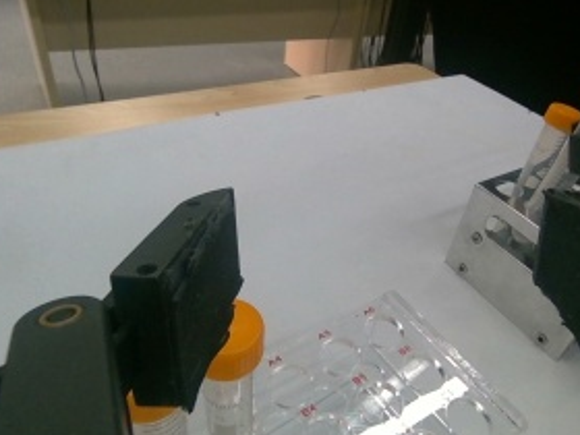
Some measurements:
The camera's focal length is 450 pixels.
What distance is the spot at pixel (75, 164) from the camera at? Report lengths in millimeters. 384 millimeters
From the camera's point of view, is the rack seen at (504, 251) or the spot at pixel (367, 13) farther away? the spot at pixel (367, 13)
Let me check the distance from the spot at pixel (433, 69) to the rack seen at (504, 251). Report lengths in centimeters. 145.1 centimeters
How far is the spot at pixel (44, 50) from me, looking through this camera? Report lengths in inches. 56.4 inches
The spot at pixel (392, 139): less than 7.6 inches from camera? nope
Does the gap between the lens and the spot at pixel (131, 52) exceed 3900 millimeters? nope
